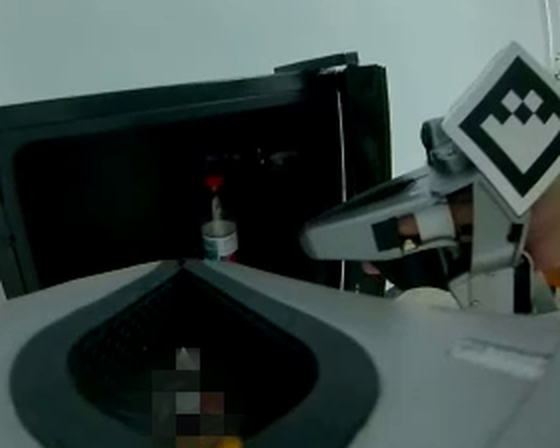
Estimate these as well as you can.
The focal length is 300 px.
<question>Which of the spot at column 353, row 221 or the spot at column 125, row 179 is the shorter distance from the camera? Return JSON.</question>
<answer>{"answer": "spot at column 353, row 221"}</answer>
<question>Estimate the camera's range to the spot at column 177, row 63. In centimetres, please. Roughly is fine. Return JSON.</question>
<answer>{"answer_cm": 56}</answer>
<question>Identify whichever of the spot at column 263, row 155 and the spot at column 341, row 15 lies farther from the camera. Return JSON.</question>
<answer>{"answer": "spot at column 341, row 15"}</answer>
<question>How far into the scene is the spot at column 387, row 219, counting from the camera, in centimetres? Roughly is fine. Return JSON.</question>
<answer>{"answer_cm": 20}</answer>
